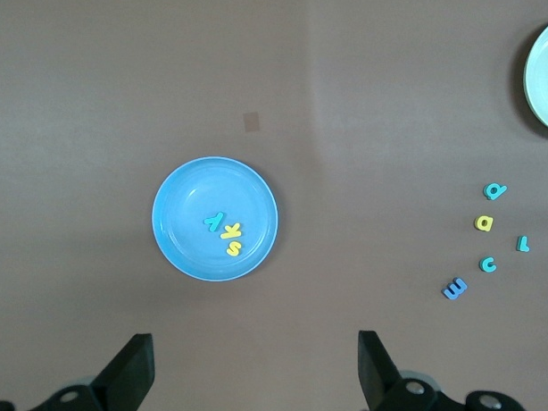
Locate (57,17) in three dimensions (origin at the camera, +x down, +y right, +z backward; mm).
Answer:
(-291, -335, -539)

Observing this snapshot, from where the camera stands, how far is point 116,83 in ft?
1.80

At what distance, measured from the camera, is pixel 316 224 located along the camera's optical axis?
22.55 inches

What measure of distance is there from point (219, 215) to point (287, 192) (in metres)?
0.12

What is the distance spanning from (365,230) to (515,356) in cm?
35.5

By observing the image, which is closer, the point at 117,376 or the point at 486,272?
the point at 117,376

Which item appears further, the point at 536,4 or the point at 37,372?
the point at 37,372

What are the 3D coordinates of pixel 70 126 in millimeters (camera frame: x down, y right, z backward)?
(-127, -326, -555)

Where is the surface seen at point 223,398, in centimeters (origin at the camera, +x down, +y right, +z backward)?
(33.9, -8.8, -60.2)

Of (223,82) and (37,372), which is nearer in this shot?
(223,82)

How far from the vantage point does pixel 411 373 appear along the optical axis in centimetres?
59.8

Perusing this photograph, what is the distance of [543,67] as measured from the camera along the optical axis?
1.763 ft

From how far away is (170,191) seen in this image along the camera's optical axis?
0.55 metres

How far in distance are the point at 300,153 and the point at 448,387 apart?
19.25 inches

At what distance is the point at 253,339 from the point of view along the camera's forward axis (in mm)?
591

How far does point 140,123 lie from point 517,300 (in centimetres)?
70.1

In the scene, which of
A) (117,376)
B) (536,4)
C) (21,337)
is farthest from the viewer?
(21,337)

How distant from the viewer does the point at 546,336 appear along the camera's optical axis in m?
0.59

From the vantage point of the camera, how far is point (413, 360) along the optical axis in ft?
1.96

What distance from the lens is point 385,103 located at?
553 mm

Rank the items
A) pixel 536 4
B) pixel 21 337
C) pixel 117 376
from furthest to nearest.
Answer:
1. pixel 21 337
2. pixel 536 4
3. pixel 117 376

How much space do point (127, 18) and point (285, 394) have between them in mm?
673

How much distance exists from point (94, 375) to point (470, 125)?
0.76m
